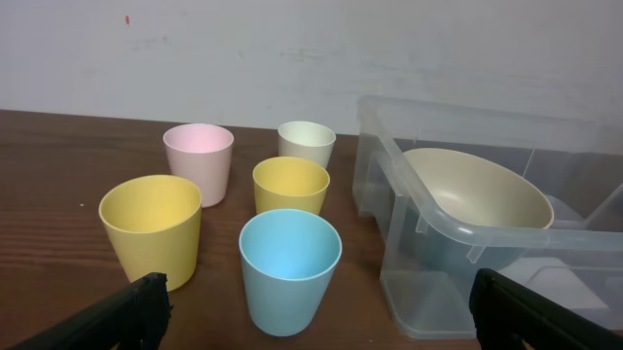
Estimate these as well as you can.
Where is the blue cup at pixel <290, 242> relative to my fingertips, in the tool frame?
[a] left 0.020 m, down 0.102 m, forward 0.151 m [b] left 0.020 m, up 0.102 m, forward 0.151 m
[a] left 0.020 m, down 0.102 m, forward 0.151 m

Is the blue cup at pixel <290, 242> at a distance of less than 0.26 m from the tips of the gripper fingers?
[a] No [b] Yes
[b] Yes

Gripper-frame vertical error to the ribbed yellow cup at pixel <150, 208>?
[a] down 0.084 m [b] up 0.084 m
[a] down 0.084 m

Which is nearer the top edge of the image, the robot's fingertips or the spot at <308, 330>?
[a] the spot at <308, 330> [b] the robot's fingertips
[b] the robot's fingertips

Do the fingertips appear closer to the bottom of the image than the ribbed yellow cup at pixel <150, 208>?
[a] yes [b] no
[a] yes

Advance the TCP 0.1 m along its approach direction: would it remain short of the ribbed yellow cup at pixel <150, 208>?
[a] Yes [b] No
[a] Yes

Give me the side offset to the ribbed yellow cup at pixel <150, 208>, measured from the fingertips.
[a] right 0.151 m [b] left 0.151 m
[b] left 0.151 m

